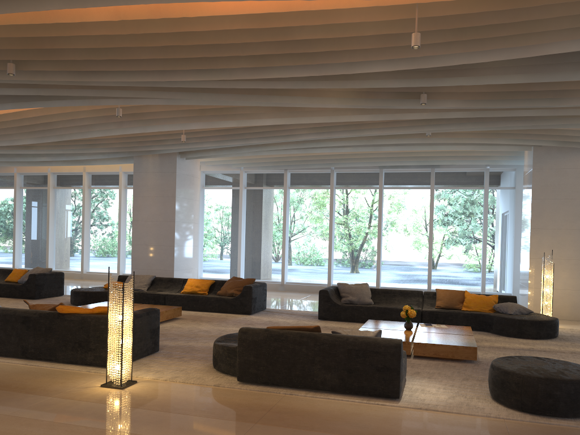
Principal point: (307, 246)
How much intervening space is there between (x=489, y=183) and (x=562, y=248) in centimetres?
338

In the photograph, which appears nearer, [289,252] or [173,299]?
[173,299]

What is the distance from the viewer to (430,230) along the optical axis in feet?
44.2

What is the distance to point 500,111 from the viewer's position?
777 cm

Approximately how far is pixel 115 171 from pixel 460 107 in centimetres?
1208

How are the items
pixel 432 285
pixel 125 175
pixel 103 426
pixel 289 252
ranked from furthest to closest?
pixel 125 175, pixel 289 252, pixel 432 285, pixel 103 426

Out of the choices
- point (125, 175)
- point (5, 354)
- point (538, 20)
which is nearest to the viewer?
point (538, 20)

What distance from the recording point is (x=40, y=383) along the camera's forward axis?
198 inches

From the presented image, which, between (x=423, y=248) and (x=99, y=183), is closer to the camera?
(x=423, y=248)

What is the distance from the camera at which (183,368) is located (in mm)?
5715

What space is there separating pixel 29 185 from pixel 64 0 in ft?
48.3

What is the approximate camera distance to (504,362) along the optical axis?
4958 mm

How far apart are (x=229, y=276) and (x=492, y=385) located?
443 inches

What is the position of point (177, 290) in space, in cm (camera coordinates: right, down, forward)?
(-280, 94, 1078)

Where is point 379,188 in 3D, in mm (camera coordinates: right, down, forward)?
(1976, -1585, 13825)

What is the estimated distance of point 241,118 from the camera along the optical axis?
347 inches

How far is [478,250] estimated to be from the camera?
13364 millimetres

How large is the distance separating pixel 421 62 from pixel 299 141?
5377 mm

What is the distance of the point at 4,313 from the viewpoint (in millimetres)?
5974

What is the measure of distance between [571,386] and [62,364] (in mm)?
5282

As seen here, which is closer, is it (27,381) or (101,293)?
(27,381)

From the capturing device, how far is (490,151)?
12154 millimetres

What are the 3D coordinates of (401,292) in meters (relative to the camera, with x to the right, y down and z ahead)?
(1.82, 0.89, 9.69)
